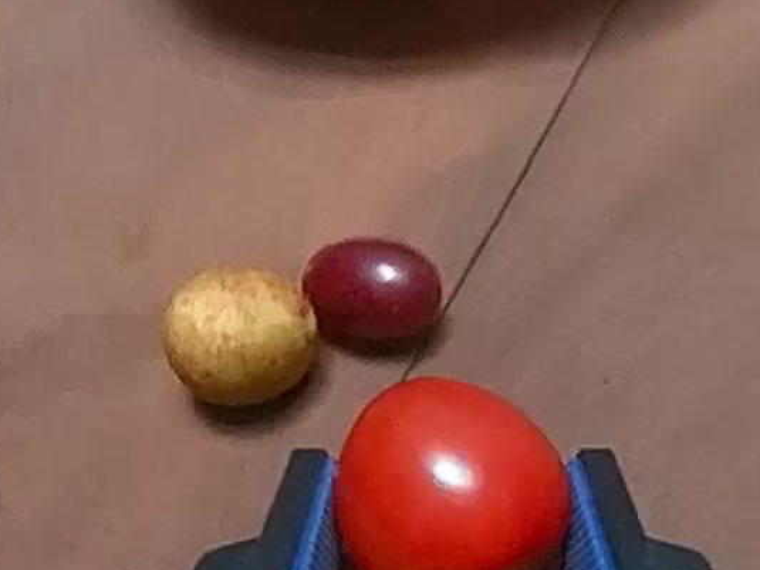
Subtracting the camera distance of the oval dark red fruit near <370, 290> from that of the red tomato near <448, 484>, is the result negative or positive?
(A) positive
(B) negative
B
If a second camera were placed far out along the first camera's view direction, facing back at it, which object would it see as more distant, the oval dark red fruit near <370, 290> or the red tomato near <448, 484>?
(A) the red tomato
(B) the oval dark red fruit
A
